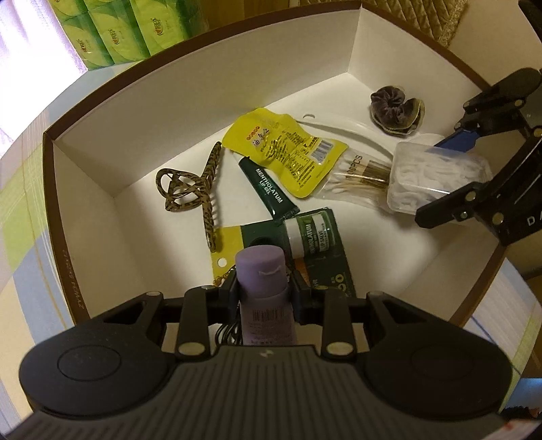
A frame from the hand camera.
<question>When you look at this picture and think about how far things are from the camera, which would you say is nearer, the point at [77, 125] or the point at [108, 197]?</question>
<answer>the point at [77, 125]</answer>
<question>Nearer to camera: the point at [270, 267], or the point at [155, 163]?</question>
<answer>the point at [270, 267]</answer>
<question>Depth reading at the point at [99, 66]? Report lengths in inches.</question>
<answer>13.4 in</answer>
